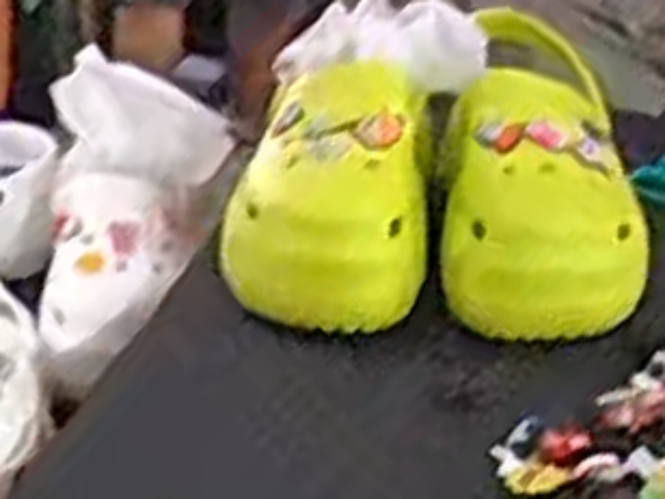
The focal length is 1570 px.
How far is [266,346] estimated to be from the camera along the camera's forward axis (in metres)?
0.87

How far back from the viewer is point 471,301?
0.87 m

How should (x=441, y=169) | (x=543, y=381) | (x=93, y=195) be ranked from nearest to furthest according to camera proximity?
(x=543, y=381) → (x=441, y=169) → (x=93, y=195)

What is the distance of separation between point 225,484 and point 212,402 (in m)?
0.05

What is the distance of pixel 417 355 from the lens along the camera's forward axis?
0.84m

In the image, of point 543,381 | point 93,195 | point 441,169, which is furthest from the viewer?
point 93,195

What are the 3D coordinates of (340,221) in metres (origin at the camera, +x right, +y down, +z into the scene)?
(0.004, -0.015, 0.866)

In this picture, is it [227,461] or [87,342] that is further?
[87,342]

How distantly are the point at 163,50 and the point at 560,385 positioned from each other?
78.22 inches

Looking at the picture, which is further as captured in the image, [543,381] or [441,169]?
[441,169]

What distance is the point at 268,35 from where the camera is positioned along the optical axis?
2840 mm

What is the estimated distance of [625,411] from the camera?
0.78 m

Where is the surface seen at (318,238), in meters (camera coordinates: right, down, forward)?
(-0.007, -0.006, 0.822)

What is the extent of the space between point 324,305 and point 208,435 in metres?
0.11

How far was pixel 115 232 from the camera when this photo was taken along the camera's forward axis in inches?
40.24

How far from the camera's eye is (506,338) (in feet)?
2.84

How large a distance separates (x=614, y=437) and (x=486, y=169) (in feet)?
0.58

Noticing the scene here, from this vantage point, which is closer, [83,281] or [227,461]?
[227,461]

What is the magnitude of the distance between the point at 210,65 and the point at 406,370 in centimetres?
213.4

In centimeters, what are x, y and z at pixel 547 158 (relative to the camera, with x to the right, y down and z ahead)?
(11.9, -5.0, 87.3)

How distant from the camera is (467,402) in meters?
0.81

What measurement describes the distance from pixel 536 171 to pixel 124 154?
34.6 centimetres

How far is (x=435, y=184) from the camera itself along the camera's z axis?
92.6 cm
